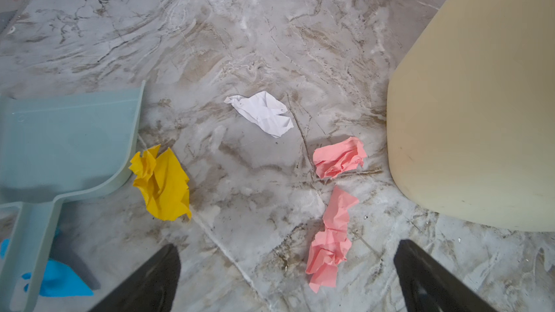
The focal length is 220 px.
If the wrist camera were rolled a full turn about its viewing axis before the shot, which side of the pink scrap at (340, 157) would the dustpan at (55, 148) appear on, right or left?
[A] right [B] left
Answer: B
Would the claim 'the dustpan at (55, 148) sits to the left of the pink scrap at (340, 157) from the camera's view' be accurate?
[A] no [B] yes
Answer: B
